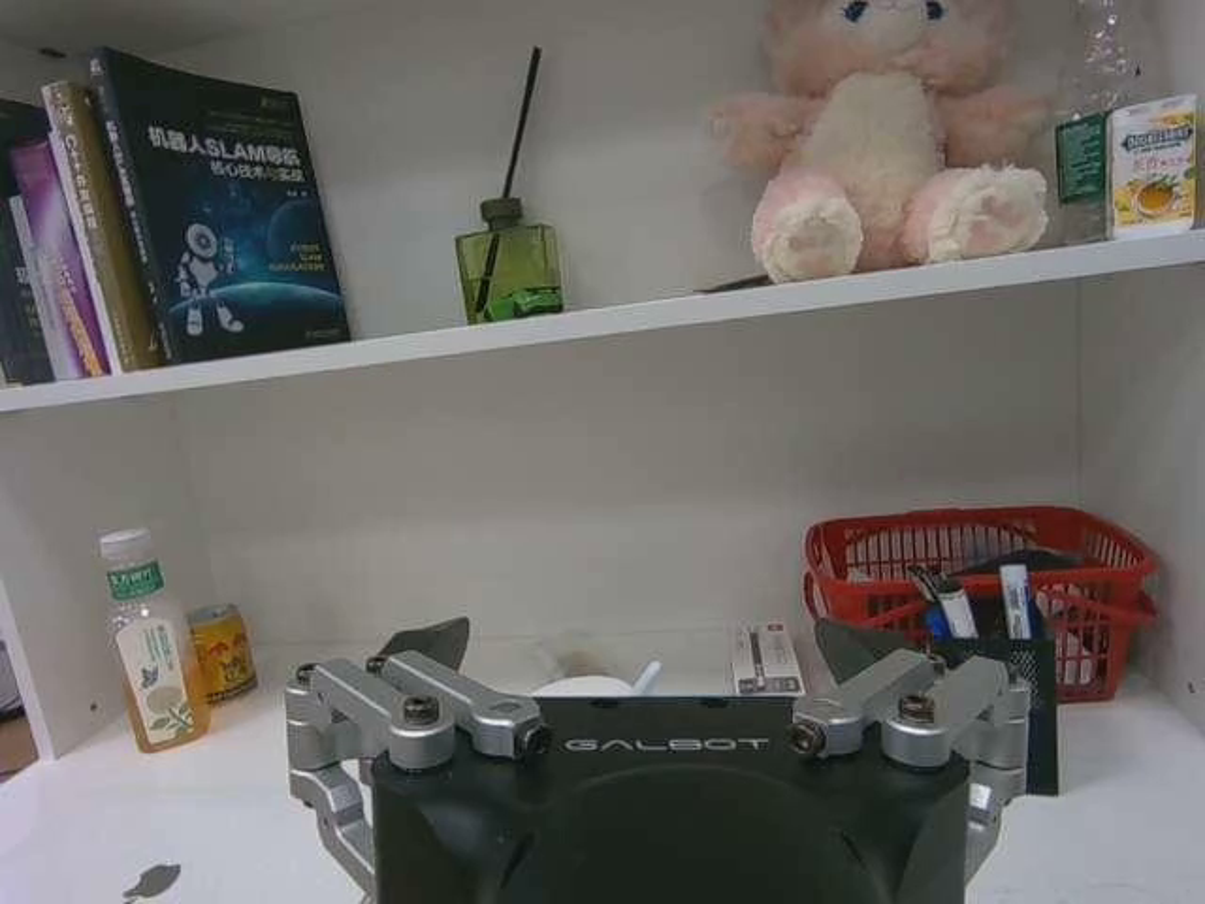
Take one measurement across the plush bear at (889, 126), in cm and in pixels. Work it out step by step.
Physical size ≈ 23.0 cm
Edge pixels: (726, 148), (1044, 107)
Size in the image = sqrt((1044 - 726)^2 + (148 - 107)^2) = 321 px
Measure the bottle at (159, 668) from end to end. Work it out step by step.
Physical size ≈ 20.3 cm
Edge pixels: (128, 531), (176, 744)
Size in the image = sqrt((176 - 128)^2 + (744 - 531)^2) = 218 px
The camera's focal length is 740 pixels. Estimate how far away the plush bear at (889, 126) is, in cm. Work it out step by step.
Distance from the camera = focal length * physical size / size in the image = 740 * 23.0 / 321 = 53.0 cm
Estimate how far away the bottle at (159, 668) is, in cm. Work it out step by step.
Distance from the camera = focal length * physical size / size in the image = 740 * 20.3 / 218 = 68.9 cm
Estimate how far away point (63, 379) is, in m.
0.687
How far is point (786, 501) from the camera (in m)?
0.744
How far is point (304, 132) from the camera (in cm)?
74.6
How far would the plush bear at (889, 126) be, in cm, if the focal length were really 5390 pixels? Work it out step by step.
Distance from the camera = focal length * physical size / size in the image = 5390 * 23.0 / 321 = 386.2 cm
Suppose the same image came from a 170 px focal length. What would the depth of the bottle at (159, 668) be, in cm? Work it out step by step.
Distance from the camera = focal length * physical size / size in the image = 170 * 20.3 / 218 = 15.8 cm
